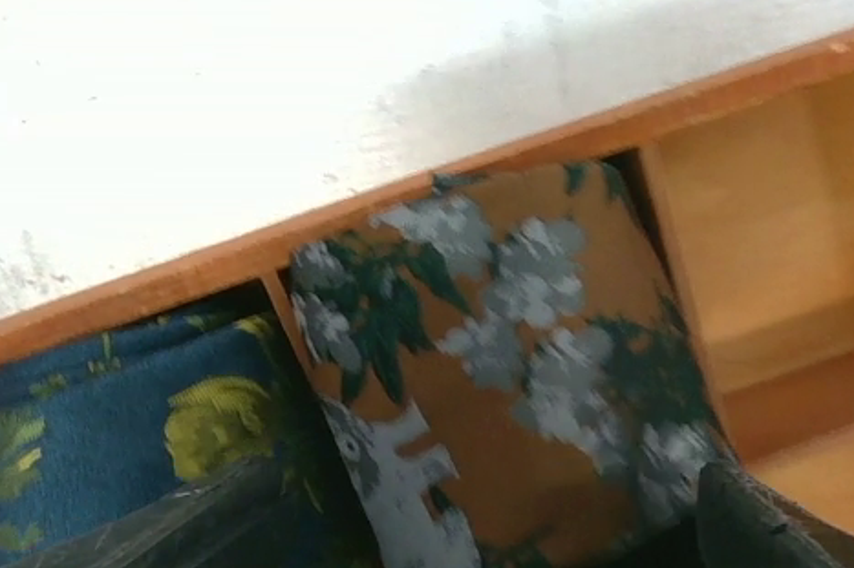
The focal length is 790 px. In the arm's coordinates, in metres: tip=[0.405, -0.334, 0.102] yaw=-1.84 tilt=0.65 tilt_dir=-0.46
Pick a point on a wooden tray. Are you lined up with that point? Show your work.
Wooden tray: at (834, 168)
Spot straight below the gripper: (487, 474)
Error right in the image ≈ 0.105 m
Error up in the image ≈ 0.057 m
Image right, in the arm's axes = (cos(yaw), sin(yaw)) = (cos(-1.84), sin(-1.84)) = (-0.266, -0.964)
Image up, in the arm's axes = (-sin(yaw), cos(yaw)) = (0.964, -0.266)
Move = error right × image right + error up × image up = 0.105 × (-0.266, -0.964) + 0.057 × (0.964, -0.266) = (0.027, -0.116) m
Target = tip + move = (0.405, -0.334) + (0.027, -0.116) = (0.432, -0.450) m
Length of the move = √(0.027² + (-0.116)²) = 0.119 m
Lined up (within 0.02 m)? 0.119 ≥ 0.02, so no
